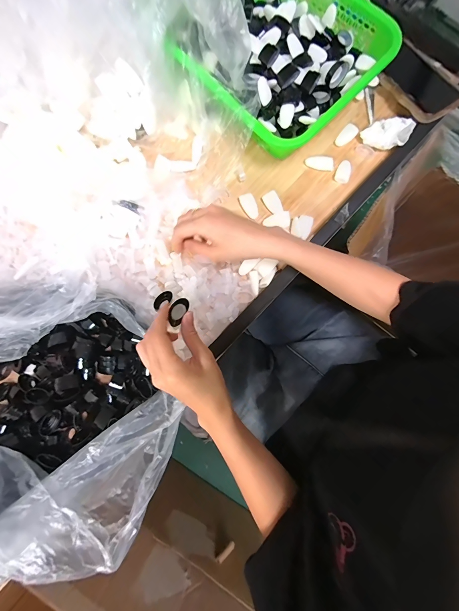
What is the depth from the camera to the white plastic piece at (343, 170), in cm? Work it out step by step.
Edge pixels: (347, 160), (339, 183)
Physical size across the view ≈ 4.2 cm
Size in the image = sqrt((347 - 339)^2 + (183 - 160)^2) = 24 px
Focal length ≈ 280 px
Depth = focal length * physical size / size in the image = 280 * 4.2 / 24 = 49.0 cm
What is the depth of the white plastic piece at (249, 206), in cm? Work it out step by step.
Edge pixels: (244, 194), (254, 219)
Physical size across the view ≈ 4.6 cm
Size in the image = sqrt((254 - 244)^2 + (219 - 194)^2) = 27 px
Depth = focal length * physical size / size in the image = 280 * 4.6 / 27 = 47.7 cm
